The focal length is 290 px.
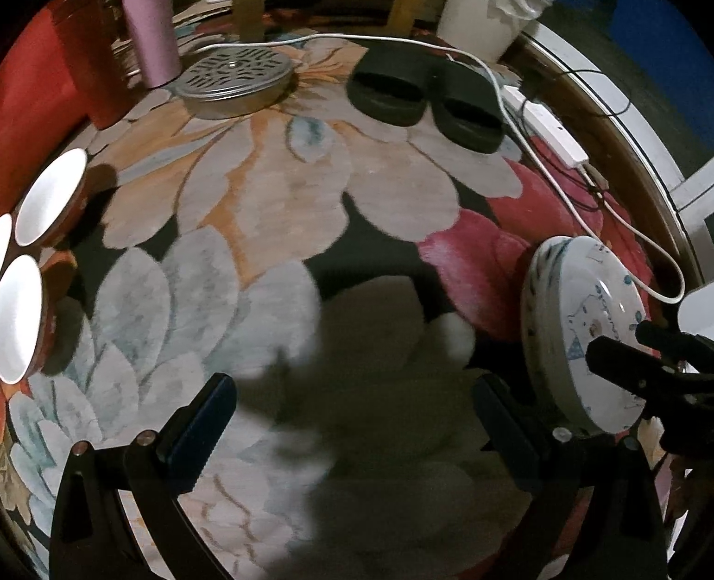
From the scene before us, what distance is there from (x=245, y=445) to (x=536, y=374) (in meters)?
0.212

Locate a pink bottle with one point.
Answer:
(150,33)

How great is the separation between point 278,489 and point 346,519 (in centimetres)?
5.1

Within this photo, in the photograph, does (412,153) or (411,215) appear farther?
(412,153)

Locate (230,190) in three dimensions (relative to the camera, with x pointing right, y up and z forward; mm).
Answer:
(-106, 84, 214)

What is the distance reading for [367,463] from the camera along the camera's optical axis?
165mm

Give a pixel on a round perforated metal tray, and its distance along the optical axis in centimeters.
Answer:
(236, 83), 21.5 centimeters

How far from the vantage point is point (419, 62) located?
26.0cm

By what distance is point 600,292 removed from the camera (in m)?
0.222

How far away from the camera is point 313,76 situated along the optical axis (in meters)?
0.290

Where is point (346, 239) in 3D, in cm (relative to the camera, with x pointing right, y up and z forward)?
(-0.8, 3.9, 21.6)

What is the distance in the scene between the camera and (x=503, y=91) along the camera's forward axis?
0.351m

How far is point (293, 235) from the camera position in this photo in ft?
0.689

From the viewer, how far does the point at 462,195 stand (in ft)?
0.843

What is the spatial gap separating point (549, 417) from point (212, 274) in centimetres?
28.5

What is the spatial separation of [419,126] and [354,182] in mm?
128

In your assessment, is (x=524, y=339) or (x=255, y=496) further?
(x=524, y=339)

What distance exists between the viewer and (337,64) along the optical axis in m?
0.311

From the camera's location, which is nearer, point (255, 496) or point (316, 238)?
point (255, 496)
